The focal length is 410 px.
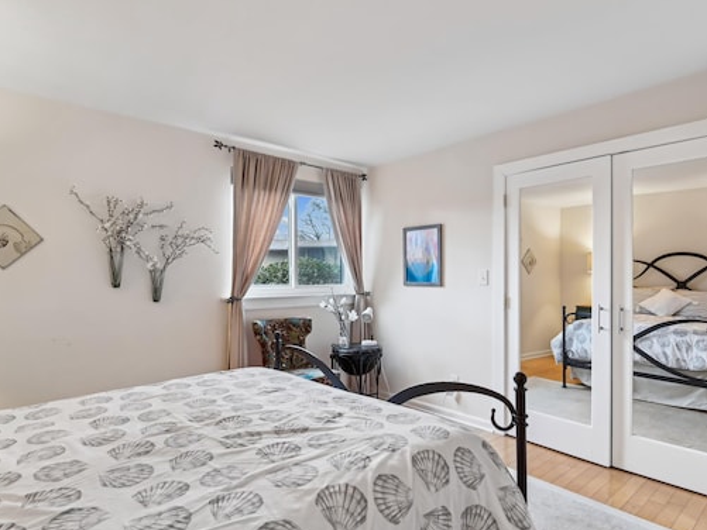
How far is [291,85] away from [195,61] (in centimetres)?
58

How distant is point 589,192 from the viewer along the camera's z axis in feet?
9.81

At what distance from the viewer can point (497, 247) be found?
3485 millimetres

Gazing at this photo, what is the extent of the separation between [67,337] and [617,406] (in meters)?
3.83

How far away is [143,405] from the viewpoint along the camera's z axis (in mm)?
1846

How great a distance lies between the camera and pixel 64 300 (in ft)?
9.34

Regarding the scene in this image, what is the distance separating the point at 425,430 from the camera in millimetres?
1476

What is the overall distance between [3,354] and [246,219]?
1.93 metres

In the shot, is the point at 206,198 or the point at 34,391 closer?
the point at 34,391

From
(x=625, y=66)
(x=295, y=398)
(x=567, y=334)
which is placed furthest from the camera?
(x=567, y=334)

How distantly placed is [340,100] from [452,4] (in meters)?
1.14

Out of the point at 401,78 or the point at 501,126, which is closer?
the point at 401,78

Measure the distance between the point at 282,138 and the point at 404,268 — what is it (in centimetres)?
173

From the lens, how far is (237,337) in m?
3.56

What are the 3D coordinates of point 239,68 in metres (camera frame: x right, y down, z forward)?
(-0.68, -1.16, 2.47)

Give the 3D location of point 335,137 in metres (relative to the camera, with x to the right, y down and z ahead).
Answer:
(-0.16, -1.12, 3.65)

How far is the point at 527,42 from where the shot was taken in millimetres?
2203

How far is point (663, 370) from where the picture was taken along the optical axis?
2662 mm

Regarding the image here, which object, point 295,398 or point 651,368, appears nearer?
point 295,398

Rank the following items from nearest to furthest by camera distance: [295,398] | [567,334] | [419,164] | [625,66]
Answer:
[295,398]
[625,66]
[567,334]
[419,164]

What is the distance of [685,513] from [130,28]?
3.89 m

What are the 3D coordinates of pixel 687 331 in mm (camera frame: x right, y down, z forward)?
(2105, 424, 2569)

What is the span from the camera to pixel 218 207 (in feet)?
11.8
